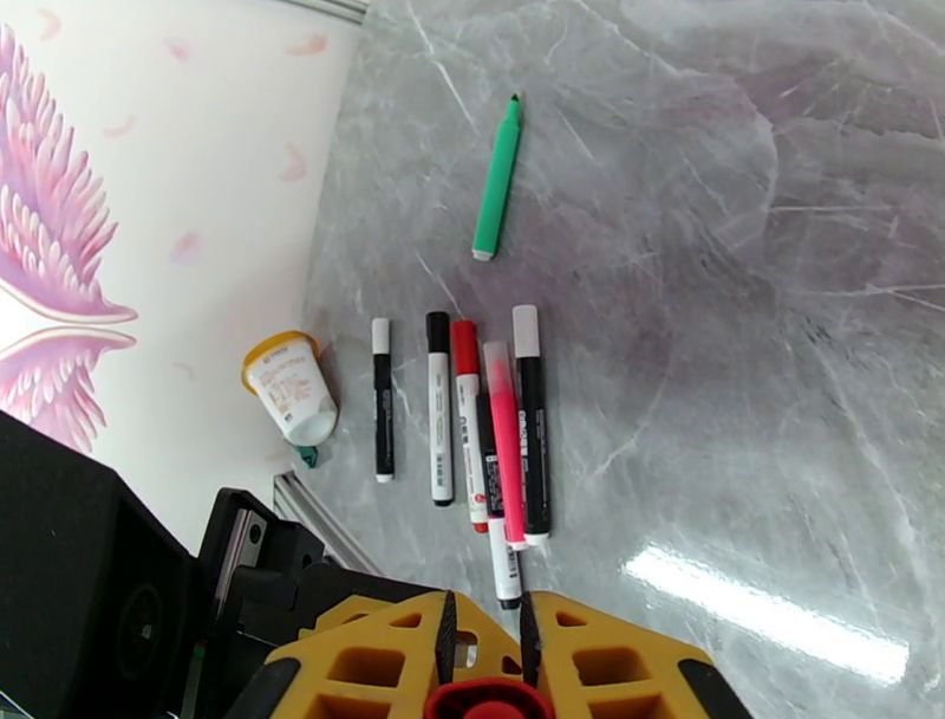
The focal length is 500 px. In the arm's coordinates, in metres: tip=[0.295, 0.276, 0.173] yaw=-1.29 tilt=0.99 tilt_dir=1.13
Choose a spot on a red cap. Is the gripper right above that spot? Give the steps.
Red cap: pixel (464, 330)
Spot straight below the gripper: (496, 611)
Offset right in the picture ≈ -0.196 m
Offset up in the picture ≈ 0.099 m
Picture right, in the arm's axes = (cos(yaw), sin(yaw)) = (cos(-1.29), sin(-1.29)) = (0.277, -0.961)
Picture up, in the arm's axes = (-sin(yaw), cos(yaw)) = (0.961, 0.277)
Move = offset right * picture right + offset up * picture up = -0.196 * (0.277, -0.961) + 0.099 * (0.961, 0.277) = (0.041, 0.216) m
New position = tip + move = (0.295, 0.276) + (0.041, 0.216) = (0.336, 0.492) m
Distance to move = sqrt(0.041^2 + 0.216^2) = 0.220 m
Lined up (within 0.02 m)? 0.220 >= 0.02, so no
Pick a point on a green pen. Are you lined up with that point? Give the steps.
Green pen: pixel (507, 136)
Spot straight below the gripper: (496, 611)
Offset right in the picture ≈ -0.144 m (measured in the arm's xy plane; from this camera angle, the point appears right of the landing spot)
Offset up in the picture ≈ 0.228 m
Picture right, in the arm's axes = (cos(yaw), sin(yaw)) = (cos(-1.29), sin(-1.29)) = (0.277, -0.961)
Picture up, in the arm's axes = (-sin(yaw), cos(yaw)) = (0.961, 0.277)
Move = offset right * picture right + offset up * picture up = -0.144 * (0.277, -0.961) + 0.228 * (0.961, 0.277) = (0.179, 0.202) m
New position = tip + move = (0.295, 0.276) + (0.179, 0.202) = (0.474, 0.478) m
Distance to move = sqrt(0.179^2 + 0.202^2) = 0.270 m
Lined up (within 0.02 m)? 0.270 >= 0.02, so no
